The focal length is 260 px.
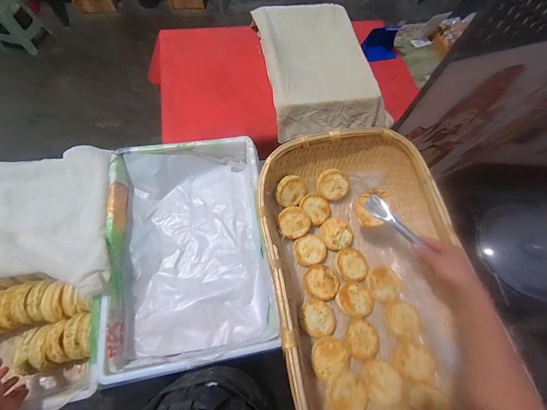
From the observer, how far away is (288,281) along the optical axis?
0.691 meters

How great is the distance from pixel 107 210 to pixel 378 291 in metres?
0.779

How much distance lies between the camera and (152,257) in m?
0.733

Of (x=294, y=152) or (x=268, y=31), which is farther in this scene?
(x=268, y=31)

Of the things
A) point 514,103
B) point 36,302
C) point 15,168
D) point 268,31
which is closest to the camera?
point 36,302

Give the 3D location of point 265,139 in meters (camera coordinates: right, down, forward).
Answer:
(-0.032, -0.277, 1.080)

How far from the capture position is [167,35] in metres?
1.217

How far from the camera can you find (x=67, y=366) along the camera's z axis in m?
0.640

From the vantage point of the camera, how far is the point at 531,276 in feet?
3.966

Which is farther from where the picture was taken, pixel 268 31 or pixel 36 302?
pixel 268 31

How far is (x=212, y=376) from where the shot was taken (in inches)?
20.93

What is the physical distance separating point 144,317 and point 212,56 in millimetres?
1169

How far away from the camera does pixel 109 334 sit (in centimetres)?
58.1

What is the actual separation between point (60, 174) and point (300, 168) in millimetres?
682

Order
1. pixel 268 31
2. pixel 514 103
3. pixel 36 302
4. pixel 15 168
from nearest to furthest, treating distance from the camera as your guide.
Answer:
1. pixel 36 302
2. pixel 15 168
3. pixel 514 103
4. pixel 268 31

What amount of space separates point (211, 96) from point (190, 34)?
0.386m

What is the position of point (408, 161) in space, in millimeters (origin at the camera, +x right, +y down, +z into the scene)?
(395, -128, 748)

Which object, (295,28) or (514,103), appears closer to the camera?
(514,103)

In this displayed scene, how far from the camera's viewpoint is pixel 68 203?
27.21 inches

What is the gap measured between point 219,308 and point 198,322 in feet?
0.210

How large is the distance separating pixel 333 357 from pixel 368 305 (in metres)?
0.169

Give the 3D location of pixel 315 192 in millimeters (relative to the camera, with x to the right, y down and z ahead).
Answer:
(134, -42, 818)

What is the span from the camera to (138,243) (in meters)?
0.733
